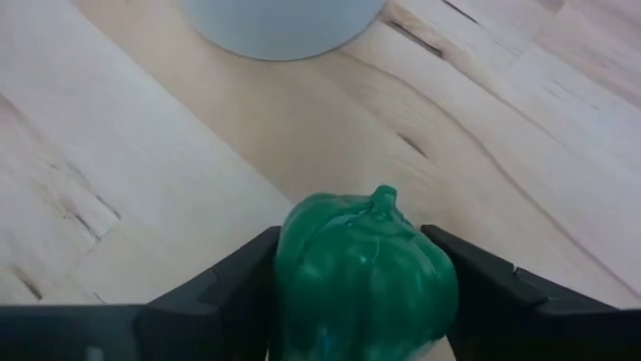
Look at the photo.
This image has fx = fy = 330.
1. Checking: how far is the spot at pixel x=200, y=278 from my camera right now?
I'd estimate 69 millimeters.
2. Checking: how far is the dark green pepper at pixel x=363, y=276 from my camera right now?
I'd estimate 68 millimeters.
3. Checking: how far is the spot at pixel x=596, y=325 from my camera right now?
I'd estimate 45 millimeters.
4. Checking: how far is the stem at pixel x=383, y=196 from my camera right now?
I'd estimate 79 millimeters.
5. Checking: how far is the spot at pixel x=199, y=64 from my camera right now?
I'd estimate 122 millimeters.
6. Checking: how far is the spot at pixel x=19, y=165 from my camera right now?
I'd estimate 117 millimeters.
